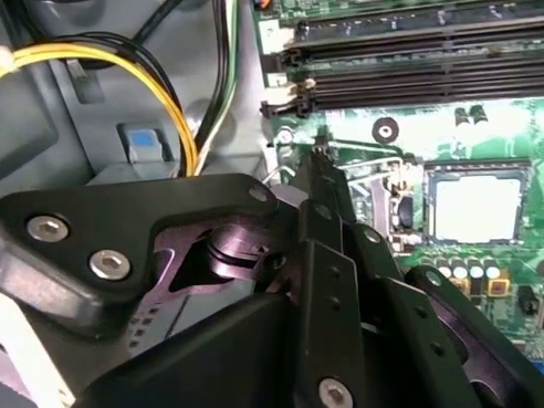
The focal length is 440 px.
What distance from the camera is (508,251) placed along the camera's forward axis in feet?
0.666

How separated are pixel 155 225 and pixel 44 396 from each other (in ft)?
0.114

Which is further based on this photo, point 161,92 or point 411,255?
point 411,255

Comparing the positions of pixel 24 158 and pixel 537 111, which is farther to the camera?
pixel 24 158

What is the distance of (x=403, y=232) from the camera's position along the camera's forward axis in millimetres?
207

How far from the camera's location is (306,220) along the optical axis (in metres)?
0.116

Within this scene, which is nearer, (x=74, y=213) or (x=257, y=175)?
(x=74, y=213)

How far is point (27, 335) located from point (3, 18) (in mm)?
176

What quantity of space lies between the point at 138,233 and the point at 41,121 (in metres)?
0.160

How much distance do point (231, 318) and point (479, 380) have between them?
6.5 centimetres

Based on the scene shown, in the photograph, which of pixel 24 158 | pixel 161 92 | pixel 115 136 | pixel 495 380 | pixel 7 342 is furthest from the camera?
pixel 115 136

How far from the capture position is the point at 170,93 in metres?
0.166

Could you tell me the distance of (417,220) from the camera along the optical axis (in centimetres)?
20.2

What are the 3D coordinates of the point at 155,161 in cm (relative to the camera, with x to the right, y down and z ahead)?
(-6.0, -2.2, 23.0)

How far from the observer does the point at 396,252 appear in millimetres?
214

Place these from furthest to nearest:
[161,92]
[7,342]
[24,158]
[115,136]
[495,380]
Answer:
[115,136]
[24,158]
[161,92]
[495,380]
[7,342]

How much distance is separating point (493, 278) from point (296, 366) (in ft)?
0.557

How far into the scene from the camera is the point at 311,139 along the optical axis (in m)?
0.196

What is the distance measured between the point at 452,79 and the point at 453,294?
88mm

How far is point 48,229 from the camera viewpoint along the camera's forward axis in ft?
0.243

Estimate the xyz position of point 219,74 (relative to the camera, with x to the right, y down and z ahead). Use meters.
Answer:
(-0.022, -0.053, 0.182)

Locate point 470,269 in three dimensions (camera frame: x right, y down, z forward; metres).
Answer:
(0.095, 0.031, 0.205)

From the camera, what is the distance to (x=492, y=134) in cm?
17.6
